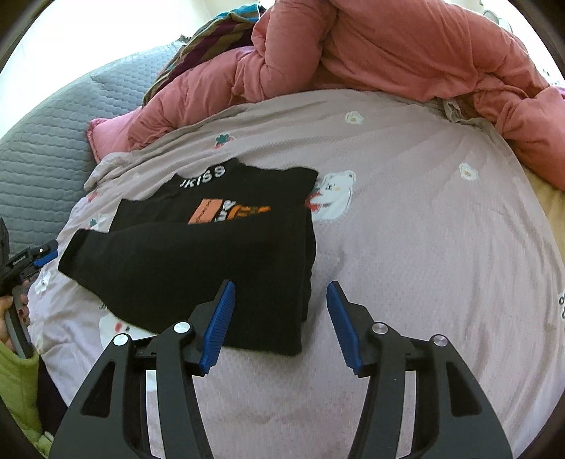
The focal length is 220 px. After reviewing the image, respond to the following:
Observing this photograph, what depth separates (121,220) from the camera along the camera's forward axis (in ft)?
1.092

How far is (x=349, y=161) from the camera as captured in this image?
11.10 inches

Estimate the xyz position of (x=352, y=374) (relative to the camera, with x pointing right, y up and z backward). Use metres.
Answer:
(0.049, -0.098, -0.120)

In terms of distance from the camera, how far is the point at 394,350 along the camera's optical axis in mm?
62

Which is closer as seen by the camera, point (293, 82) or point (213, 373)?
point (213, 373)

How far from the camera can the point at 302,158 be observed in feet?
1.036

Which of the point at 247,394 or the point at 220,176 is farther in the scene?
the point at 220,176

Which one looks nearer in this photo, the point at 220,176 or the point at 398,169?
the point at 398,169

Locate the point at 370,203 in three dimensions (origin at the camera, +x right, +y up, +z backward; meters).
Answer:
(0.099, 0.031, -0.224)

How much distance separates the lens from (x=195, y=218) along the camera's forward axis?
10.97 inches

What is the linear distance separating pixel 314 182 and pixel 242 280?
169 mm

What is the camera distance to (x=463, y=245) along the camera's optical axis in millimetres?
152

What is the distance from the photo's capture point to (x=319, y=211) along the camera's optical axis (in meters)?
0.245

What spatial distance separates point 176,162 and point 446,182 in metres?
0.505

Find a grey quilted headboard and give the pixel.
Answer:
[39, 148]

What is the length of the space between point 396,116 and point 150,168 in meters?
0.609

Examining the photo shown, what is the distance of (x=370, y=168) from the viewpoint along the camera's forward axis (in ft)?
0.850
